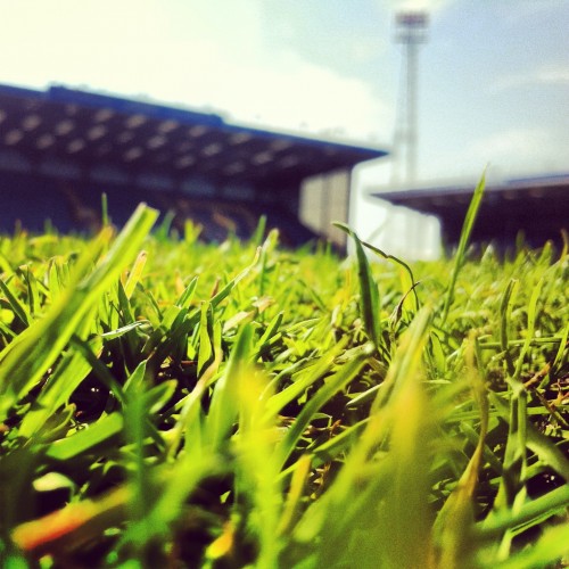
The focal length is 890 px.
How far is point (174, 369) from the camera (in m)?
0.242
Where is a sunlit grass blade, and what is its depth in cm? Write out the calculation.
Pixel: (463, 245)
Opposite edges: (440, 324), (485, 172)
Span in the image = √((485 − 440)² + (324 − 172)²) = 159 px
Actual span ≈ 4.5 cm
Depth = focal length × actual span ÷ span in the image = 890 × 4.5 ÷ 159 = 25.2 cm
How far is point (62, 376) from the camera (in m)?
0.191
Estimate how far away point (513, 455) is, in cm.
19.3
